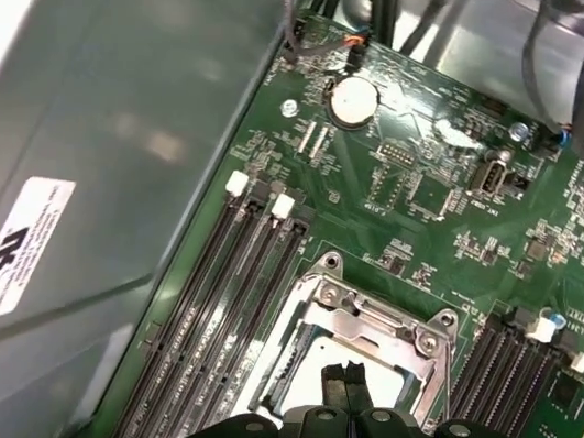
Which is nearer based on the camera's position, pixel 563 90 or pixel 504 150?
pixel 504 150

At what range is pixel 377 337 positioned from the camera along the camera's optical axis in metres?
0.182

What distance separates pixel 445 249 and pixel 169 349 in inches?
5.04

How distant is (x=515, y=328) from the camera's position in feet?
0.573

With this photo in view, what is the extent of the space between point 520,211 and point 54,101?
18.3 cm

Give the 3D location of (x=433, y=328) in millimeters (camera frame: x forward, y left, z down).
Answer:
(184, -60, 46)

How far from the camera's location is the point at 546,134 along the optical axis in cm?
18.7

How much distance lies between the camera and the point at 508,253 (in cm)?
18.9

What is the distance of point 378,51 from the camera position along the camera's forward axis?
0.624 ft

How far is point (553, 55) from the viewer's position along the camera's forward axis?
20.3 cm

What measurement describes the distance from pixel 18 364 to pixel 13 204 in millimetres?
52

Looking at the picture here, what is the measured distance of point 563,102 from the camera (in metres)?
0.203

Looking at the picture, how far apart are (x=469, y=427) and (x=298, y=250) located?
0.333 feet

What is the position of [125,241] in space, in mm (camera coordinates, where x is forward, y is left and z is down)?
(135, 52, 7)

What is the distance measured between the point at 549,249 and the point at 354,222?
0.281ft

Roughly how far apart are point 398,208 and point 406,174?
1.5 centimetres

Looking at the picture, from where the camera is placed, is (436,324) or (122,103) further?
(436,324)

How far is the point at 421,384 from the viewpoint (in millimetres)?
184

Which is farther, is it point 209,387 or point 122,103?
point 209,387

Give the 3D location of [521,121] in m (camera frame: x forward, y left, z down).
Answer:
(0.189, -0.101, -0.043)

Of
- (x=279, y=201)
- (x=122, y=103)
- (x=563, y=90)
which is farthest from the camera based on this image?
(x=563, y=90)

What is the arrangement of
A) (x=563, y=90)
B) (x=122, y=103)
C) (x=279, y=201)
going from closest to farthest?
(x=122, y=103) → (x=279, y=201) → (x=563, y=90)

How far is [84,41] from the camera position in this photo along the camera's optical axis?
0.231 ft
